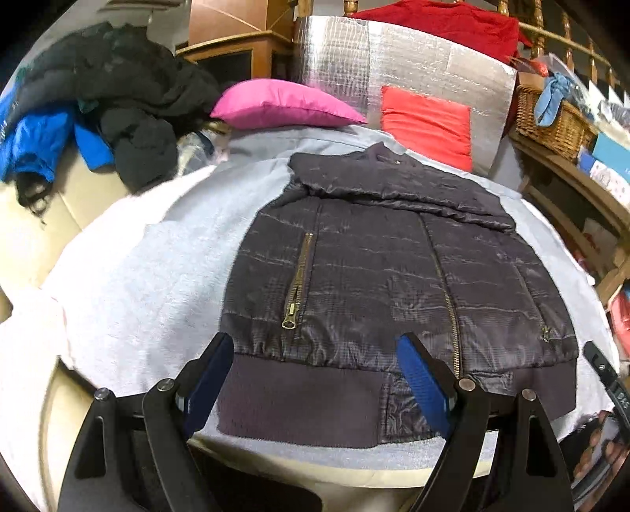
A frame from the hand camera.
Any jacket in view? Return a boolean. true
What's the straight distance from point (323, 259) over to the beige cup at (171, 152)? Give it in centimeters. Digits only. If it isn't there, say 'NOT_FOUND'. NOT_FOUND
